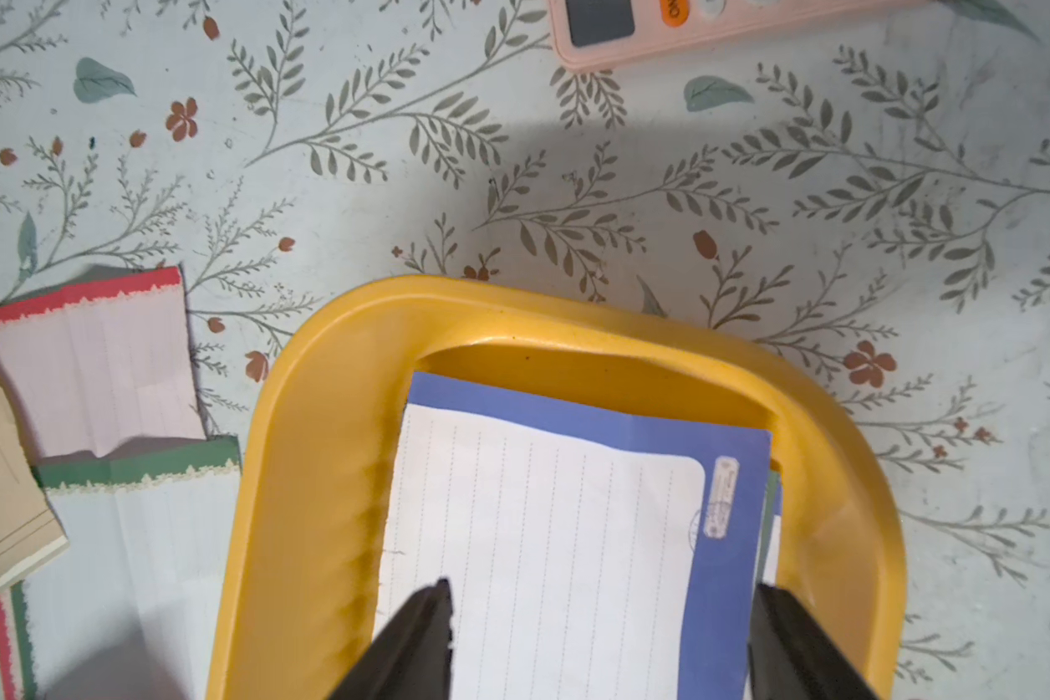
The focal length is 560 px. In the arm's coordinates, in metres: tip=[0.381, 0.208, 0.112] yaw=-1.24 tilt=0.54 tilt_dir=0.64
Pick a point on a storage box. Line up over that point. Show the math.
Storage box: pixel (316, 415)
Where the gripper would land: (661, 484)
Error right in the picture ≈ -0.097 m
Error up in the picture ≈ 0.023 m
Picture right, in the arm's axes = (cos(yaw), sin(yaw)) = (cos(-1.24), sin(-1.24)) = (0.325, -0.946)
Picture up, in the arm's axes = (-sin(yaw), cos(yaw)) = (0.946, 0.325)
Move = error right · picture right + error up · picture up = -0.097 · (0.325, -0.946) + 0.023 · (0.946, 0.325) = (-0.010, 0.099) m
New position = tip + move = (0.381, 0.208) + (-0.010, 0.099) = (0.371, 0.307) m
Length of the move = √((-0.010)² + 0.099²) = 0.100 m
Lined up to begin with (within 0.02 m)? 0.100 ≥ 0.02, so no
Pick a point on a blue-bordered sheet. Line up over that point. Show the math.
Blue-bordered sheet: pixel (550, 501)
Where the gripper would land: (661, 484)
Error right in the picture ≈ -0.036 m
Error up in the picture ≈ -0.007 m
Picture right, in the arm's axes = (cos(yaw), sin(yaw)) = (cos(-1.24), sin(-1.24)) = (0.325, -0.946)
Picture up, in the arm's axes = (-sin(yaw), cos(yaw)) = (0.946, 0.325)
Move = error right · picture right + error up · picture up = -0.036 · (0.325, -0.946) + (-0.007) · (0.946, 0.325) = (-0.018, 0.032) m
New position = tip + move = (0.381, 0.208) + (-0.018, 0.032) = (0.363, 0.240) m
Length of the move = √((-0.018)² + 0.032²) = 0.037 m
Lined up to begin with (within 0.02 m)? 0.037 ≥ 0.02, so no
